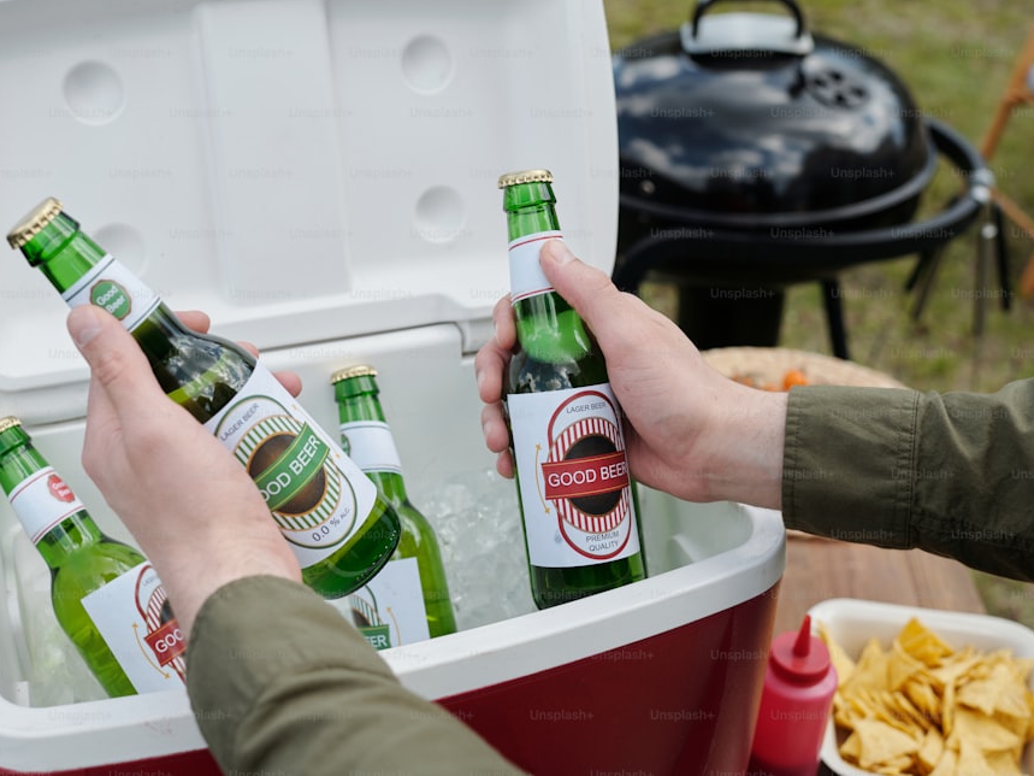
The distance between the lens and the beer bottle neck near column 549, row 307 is 81.6 cm.
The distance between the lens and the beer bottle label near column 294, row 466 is 71.9 cm.
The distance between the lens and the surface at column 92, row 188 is 87.1 cm.
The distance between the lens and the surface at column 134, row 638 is 73.6 cm.
